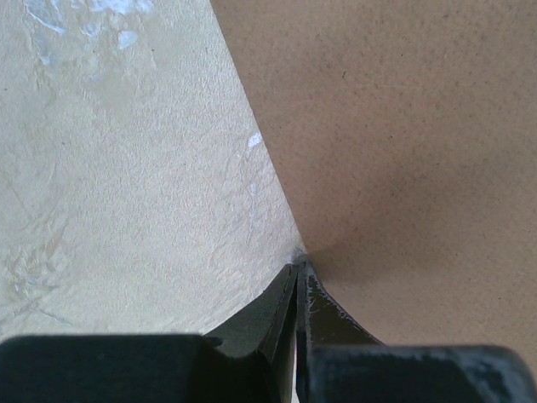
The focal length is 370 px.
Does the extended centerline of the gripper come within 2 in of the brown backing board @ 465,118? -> no
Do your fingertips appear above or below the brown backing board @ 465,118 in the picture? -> In the picture, the fingertips are below the brown backing board @ 465,118.
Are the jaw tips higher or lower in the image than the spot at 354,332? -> In the image, the jaw tips appear higher than the spot at 354,332.
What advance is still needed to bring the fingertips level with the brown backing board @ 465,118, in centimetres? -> That'd be 1.2 cm.
